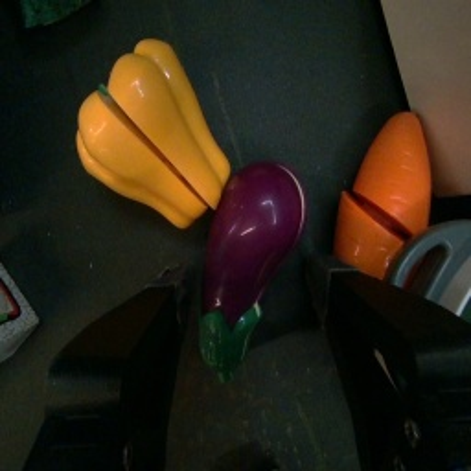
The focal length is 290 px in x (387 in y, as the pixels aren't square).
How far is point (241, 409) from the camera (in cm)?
15.7
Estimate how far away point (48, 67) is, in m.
0.151
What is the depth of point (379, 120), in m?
0.153
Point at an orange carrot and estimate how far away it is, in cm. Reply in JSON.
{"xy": [383, 184], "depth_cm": 12.8}
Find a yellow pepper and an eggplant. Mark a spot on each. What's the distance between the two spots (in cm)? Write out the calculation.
Yellow pepper: pixel (151, 133), depth ≈ 10.9 cm
Eggplant: pixel (252, 236), depth ≈ 12.0 cm
Difference across the image ≈ 4.8 cm
Depth difference = 12.0 - 10.9 = 1.1 cm
Straight-line distance = √(difference across the image² + depth difference²) = √(4.8² + 1.1²) = 4.9 cm
